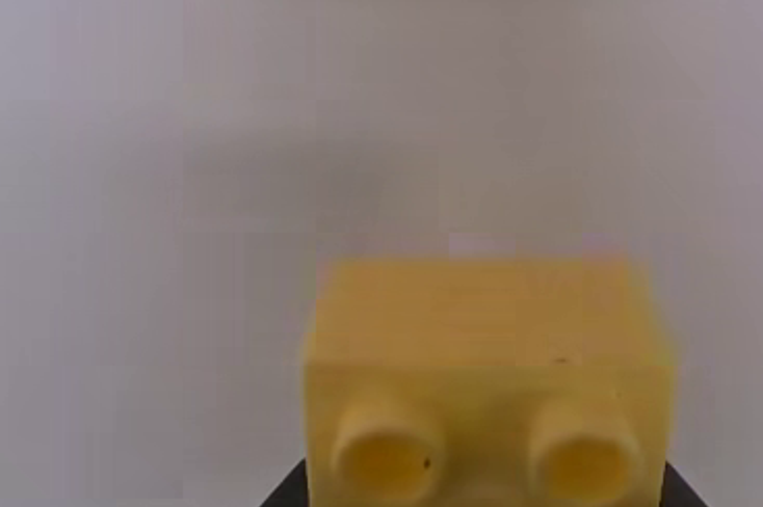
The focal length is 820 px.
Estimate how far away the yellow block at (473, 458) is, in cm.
7.7
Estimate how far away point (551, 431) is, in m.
0.075
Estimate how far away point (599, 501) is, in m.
0.076
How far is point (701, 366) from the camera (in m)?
0.121
